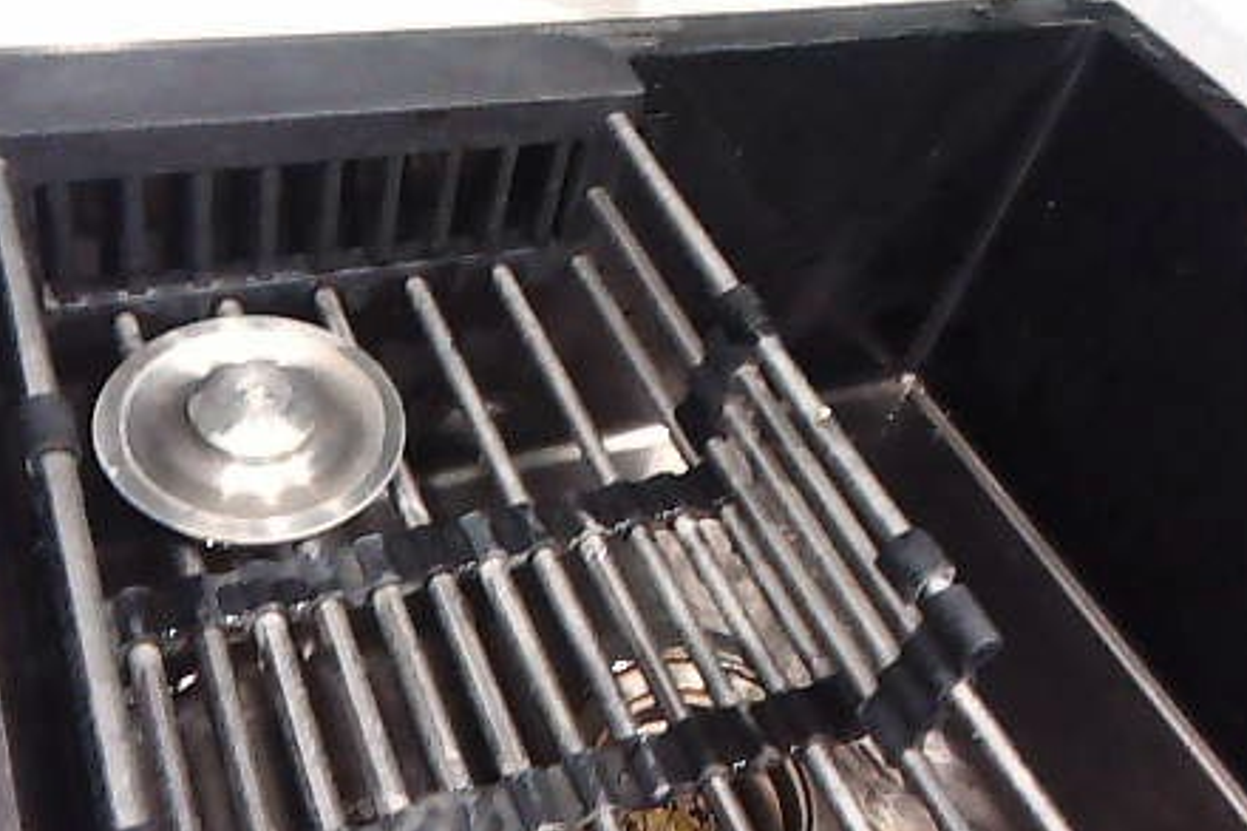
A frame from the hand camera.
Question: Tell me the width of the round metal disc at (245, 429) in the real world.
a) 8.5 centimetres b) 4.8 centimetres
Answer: a

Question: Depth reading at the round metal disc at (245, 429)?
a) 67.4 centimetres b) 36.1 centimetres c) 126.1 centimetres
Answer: b

